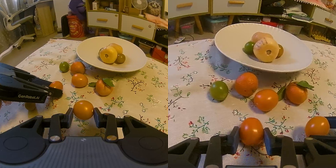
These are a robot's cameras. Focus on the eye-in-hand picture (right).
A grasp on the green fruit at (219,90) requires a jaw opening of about 0.029 meters.
